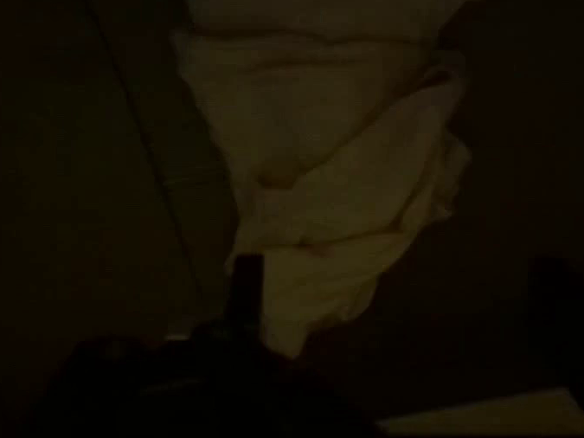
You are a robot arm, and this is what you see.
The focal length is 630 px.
I want to know how far the surface at (30, 268) is from the surface at (577, 254). A rough figure will do.
=> 0.35 m
Tell which is farther away: the surface at (120, 2) or the surface at (30, 268).
=> the surface at (30, 268)
How far does the camera sit from the surface at (577, 254)? A rough figure will do.
=> 0.41 m
Can you tell how far the surface at (233, 165) is from the camera? A rough figure will do.
=> 0.35 m
Can you see whether the surface at (294, 263) or the surface at (253, 40) is farther from the camera?
=> the surface at (294, 263)
Give me the depth of the surface at (426, 199). A rough figure will do.
=> 0.34 m
How far are the surface at (253, 40) and the surface at (294, 263) from each other? A rough figure will do.
=> 0.13 m
